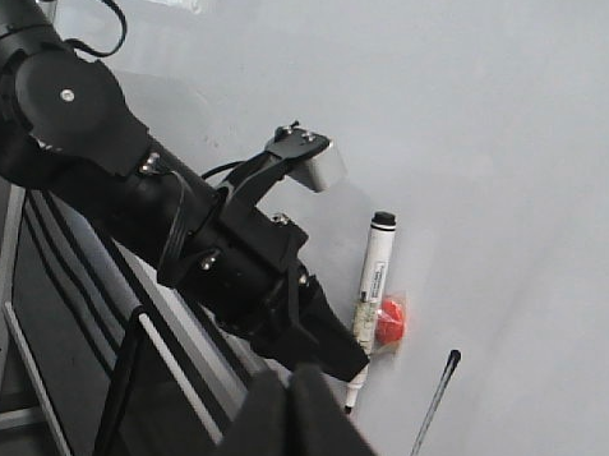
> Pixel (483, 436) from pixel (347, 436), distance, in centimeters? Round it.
Taking depth into account, pixel (483, 436) and pixel (347, 436) are 31 cm apart.
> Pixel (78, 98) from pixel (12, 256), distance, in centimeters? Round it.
Taking depth into account, pixel (78, 98) and pixel (12, 256) are 88 cm apart.
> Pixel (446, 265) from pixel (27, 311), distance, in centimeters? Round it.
Taking depth into account, pixel (446, 265) and pixel (27, 311) are 82 cm apart.
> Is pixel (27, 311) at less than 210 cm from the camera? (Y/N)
Y
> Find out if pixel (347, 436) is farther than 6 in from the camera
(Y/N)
N
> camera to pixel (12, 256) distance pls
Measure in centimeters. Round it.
From where the picture was taken, pixel (12, 256) is about 108 cm away.
